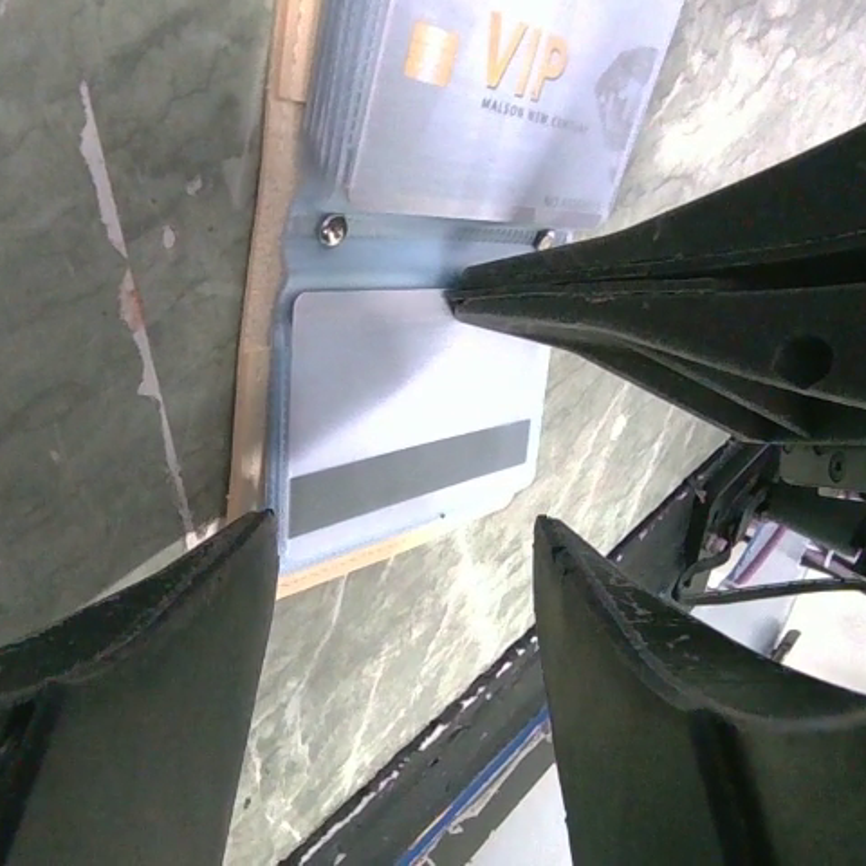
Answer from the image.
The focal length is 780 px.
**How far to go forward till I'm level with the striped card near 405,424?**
Around 3.4 centimeters to go.

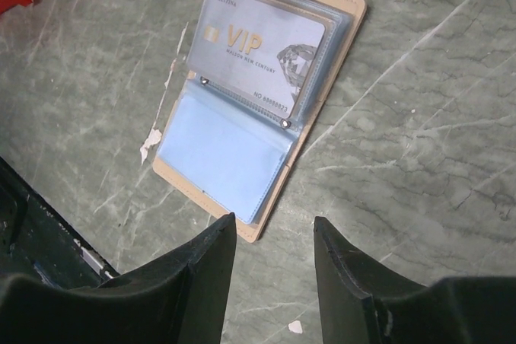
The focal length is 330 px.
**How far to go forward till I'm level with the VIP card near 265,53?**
Around 9.8 centimeters to go.

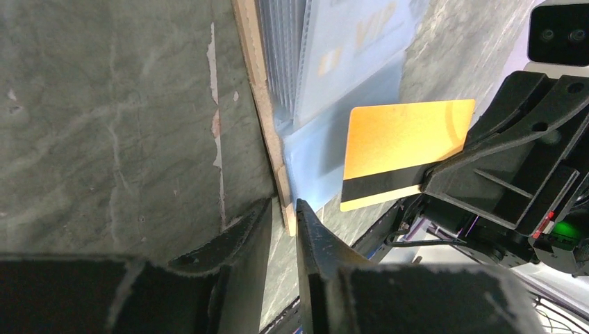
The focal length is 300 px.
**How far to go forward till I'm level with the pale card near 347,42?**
Around 1.8 centimeters to go.

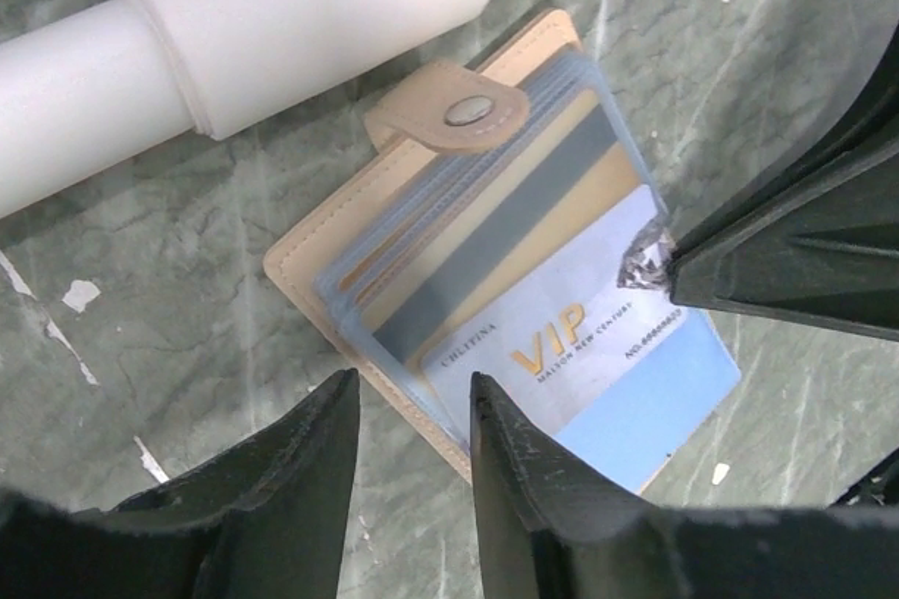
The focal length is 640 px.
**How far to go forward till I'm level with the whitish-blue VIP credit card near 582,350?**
Around 3.1 centimeters to go.

